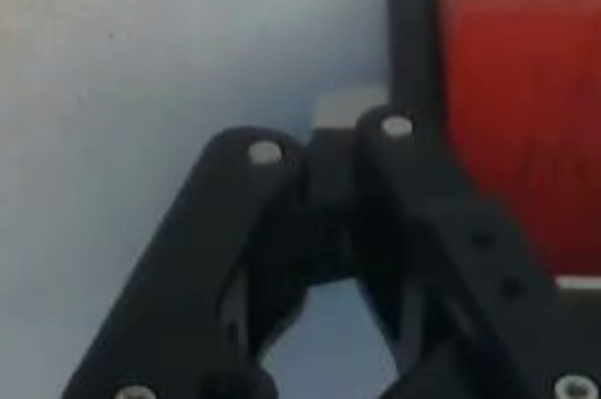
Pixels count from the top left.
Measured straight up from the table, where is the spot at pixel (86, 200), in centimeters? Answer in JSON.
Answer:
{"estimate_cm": 0.0}
